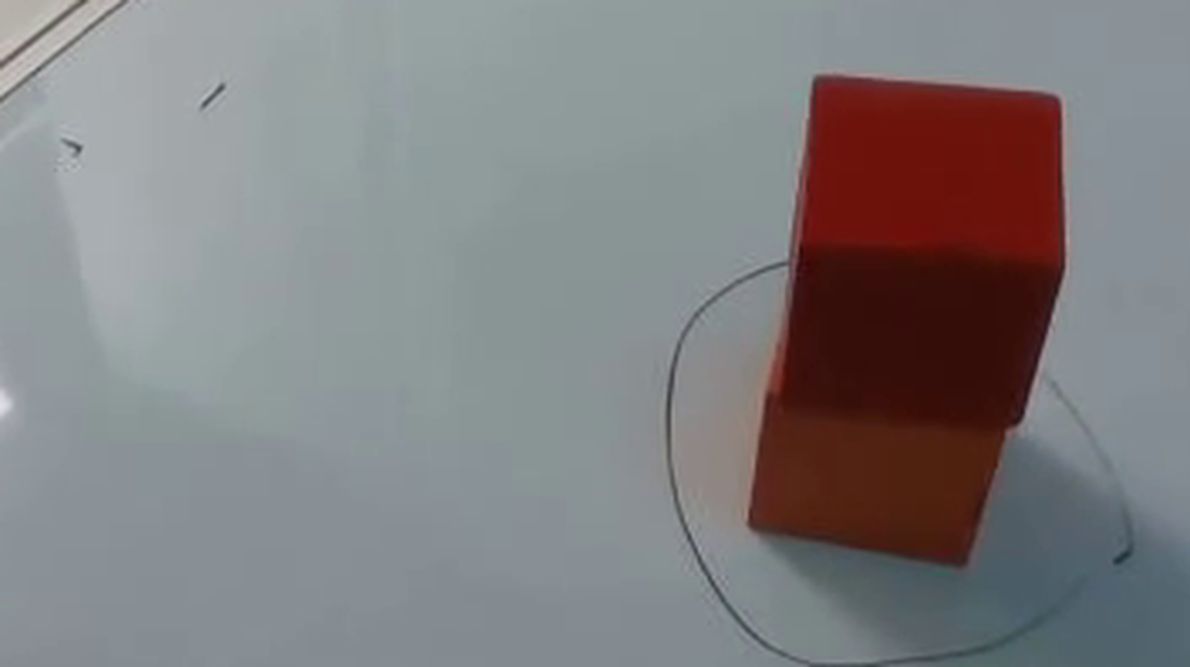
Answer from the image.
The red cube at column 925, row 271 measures 0.050 m across.
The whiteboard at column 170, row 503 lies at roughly 0.488 m from the camera.
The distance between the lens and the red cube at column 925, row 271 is 0.393 m.
